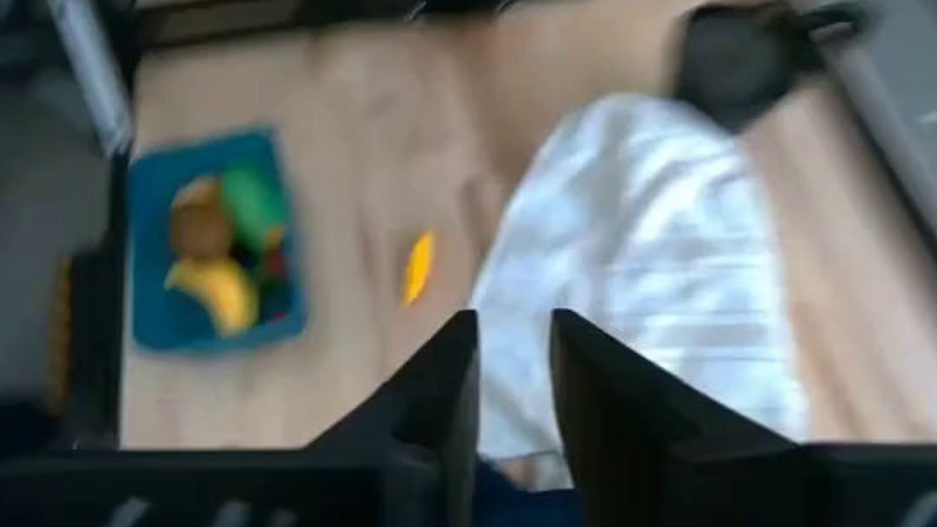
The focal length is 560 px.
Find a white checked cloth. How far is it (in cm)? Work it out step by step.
Position in the image: (636, 245)
Edge pixels: (477, 282), (777, 262)
Apparent size = sqrt((777 - 477)^2 + (282 - 262)^2) = 301 px
Real size ≈ 26.5 cm
Distance from the camera = focal length * real size / apparent size = 560 * 26.5 / 301 = 49.3 cm
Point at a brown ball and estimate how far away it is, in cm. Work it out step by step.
Position in the image: (204, 235)
Edge pixels: (202, 204), (202, 257)
Apparent size = 257 - 204 = 53 px
Real size ≈ 4.5 cm
Distance from the camera = focal length * real size / apparent size = 560 * 4.5 / 53 = 47.5 cm
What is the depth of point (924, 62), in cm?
154.8
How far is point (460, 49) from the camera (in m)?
0.620
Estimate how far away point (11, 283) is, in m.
1.349
